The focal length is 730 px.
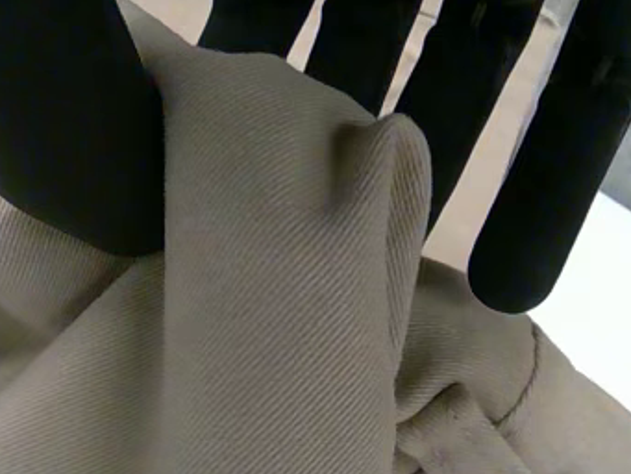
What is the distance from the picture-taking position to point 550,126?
0.125 meters

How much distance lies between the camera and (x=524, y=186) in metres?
0.127

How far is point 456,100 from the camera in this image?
0.457ft

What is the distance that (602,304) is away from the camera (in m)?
0.489

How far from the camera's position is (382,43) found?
0.476 feet

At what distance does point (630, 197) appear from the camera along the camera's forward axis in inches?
24.80

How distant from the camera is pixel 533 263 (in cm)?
12.6

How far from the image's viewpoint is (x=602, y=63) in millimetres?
122
